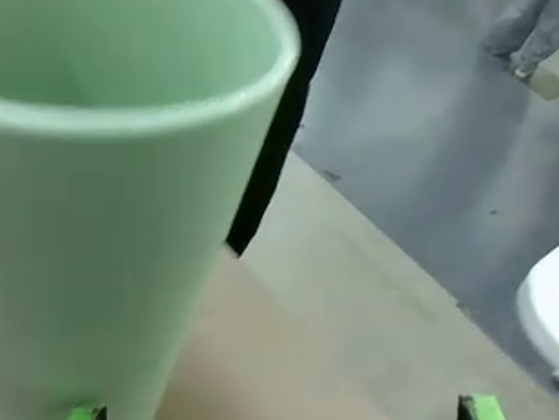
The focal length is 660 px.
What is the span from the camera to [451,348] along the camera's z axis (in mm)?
1502

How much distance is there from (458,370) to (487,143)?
110.0cm

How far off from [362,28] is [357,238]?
1.379 metres

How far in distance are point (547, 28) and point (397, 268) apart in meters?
1.798

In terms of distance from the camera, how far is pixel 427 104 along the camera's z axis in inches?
94.60

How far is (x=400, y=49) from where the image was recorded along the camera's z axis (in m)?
2.702

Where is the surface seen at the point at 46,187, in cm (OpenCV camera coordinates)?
(-3.5, -0.3, 9.4)

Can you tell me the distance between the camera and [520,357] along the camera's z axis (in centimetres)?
153.4

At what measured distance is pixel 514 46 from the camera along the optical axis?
2920mm

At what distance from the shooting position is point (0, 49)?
155mm

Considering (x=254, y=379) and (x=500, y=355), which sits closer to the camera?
(x=254, y=379)

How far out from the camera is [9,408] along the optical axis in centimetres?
14.5

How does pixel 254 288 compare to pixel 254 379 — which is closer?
pixel 254 379

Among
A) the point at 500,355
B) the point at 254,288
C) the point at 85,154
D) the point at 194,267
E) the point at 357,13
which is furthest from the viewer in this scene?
the point at 357,13

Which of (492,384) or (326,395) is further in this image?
(492,384)

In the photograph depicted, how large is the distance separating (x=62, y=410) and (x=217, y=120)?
0.086 metres

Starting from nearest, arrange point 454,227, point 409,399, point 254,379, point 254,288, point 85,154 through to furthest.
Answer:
point 85,154 < point 254,379 < point 254,288 < point 409,399 < point 454,227

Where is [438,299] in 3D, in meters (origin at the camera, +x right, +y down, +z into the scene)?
(0.406, 0.227, 1.617)

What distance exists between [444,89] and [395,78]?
0.734 ft

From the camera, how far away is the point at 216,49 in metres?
0.153

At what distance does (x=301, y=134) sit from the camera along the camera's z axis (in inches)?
79.01

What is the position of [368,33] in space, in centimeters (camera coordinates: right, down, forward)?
(38.8, -76.3, 274.0)

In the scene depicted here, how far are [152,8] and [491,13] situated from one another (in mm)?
3718
